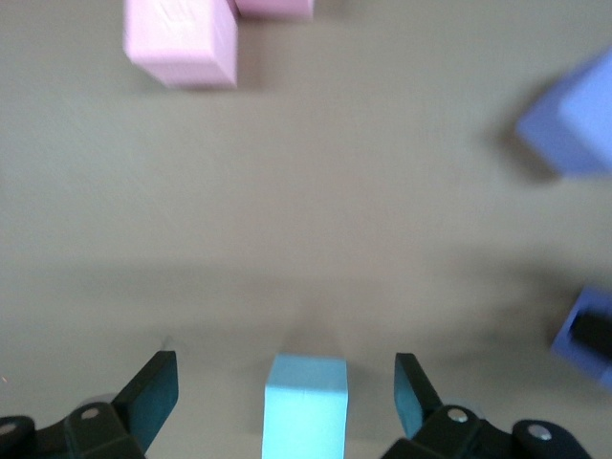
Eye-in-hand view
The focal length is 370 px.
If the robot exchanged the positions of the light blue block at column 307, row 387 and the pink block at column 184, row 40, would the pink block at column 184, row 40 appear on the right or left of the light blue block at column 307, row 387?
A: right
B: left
A
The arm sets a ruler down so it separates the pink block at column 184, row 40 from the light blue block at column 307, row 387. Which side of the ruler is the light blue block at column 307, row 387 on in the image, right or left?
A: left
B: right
B
